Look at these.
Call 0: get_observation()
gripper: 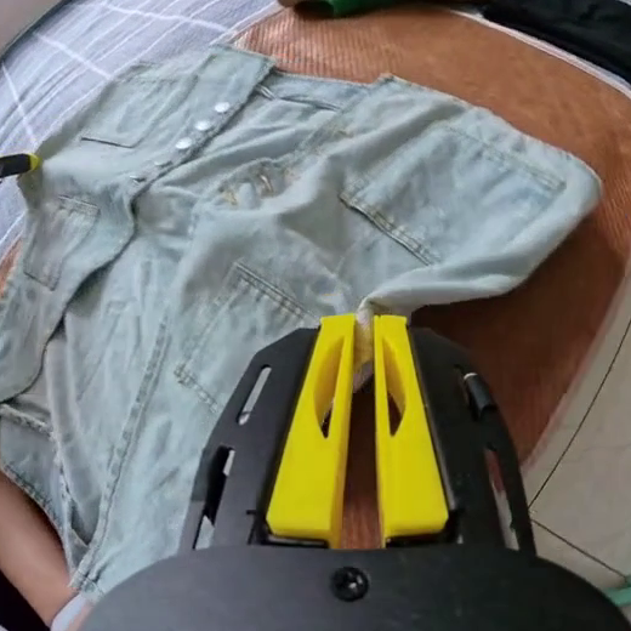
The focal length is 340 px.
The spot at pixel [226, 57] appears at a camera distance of 36.8 cm.
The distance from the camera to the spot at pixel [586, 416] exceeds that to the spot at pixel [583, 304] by 31.7 cm.
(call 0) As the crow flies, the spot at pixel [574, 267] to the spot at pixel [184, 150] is 38.0 cm.
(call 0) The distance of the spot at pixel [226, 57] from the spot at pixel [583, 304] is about 49.0 cm.
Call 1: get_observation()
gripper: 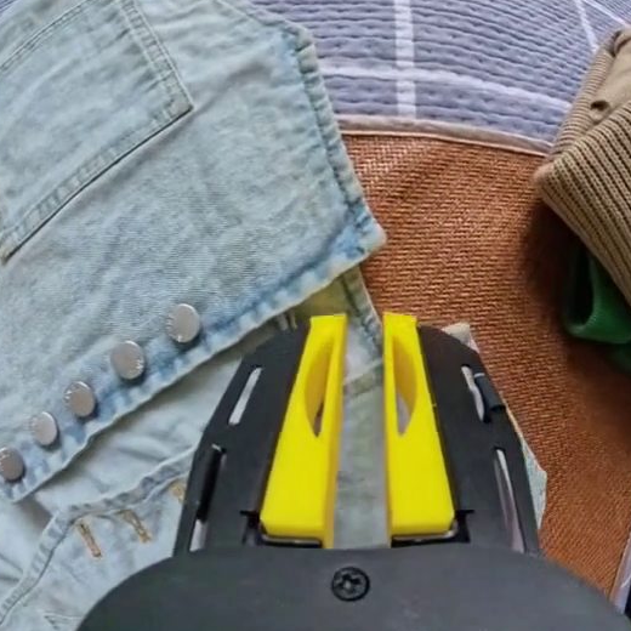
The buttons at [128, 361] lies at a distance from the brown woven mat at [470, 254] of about 17.5 cm.
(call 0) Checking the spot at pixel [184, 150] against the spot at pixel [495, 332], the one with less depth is the spot at pixel [495, 332].
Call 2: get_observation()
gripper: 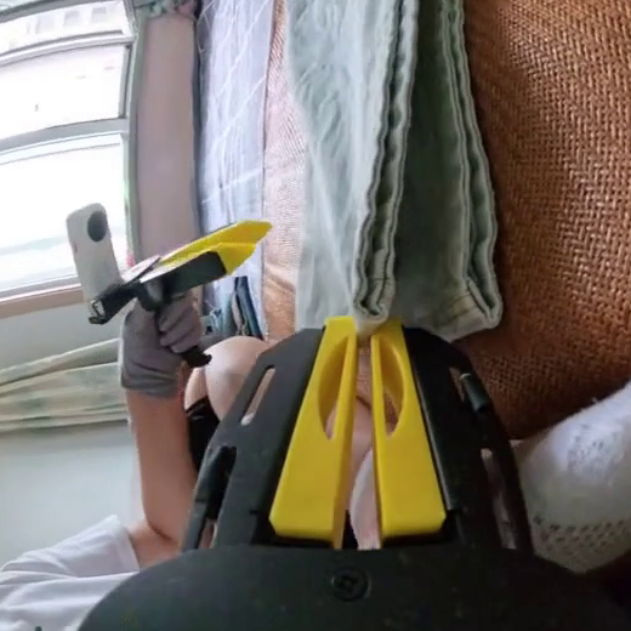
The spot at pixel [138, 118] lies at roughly 147.2 cm from the camera.
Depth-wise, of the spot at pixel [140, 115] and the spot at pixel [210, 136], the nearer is the spot at pixel [210, 136].
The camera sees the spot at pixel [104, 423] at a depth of 159.5 cm.
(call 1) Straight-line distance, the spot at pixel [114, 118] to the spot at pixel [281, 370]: 16.0 cm.
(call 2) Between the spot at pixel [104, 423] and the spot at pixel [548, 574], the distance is 202.2 cm.
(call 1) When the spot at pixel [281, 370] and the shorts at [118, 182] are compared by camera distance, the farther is the shorts at [118, 182].
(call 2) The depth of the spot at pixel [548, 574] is 3.7 cm.
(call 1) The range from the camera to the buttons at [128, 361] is 15.2 cm.
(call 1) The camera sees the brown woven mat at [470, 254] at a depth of 15.8 cm.
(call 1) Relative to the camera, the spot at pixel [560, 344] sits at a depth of 16.1 cm.
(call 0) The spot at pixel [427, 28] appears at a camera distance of 32.8 cm.
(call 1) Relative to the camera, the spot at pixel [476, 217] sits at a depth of 15.9 cm.
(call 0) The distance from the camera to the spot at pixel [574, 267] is 21.6 cm.
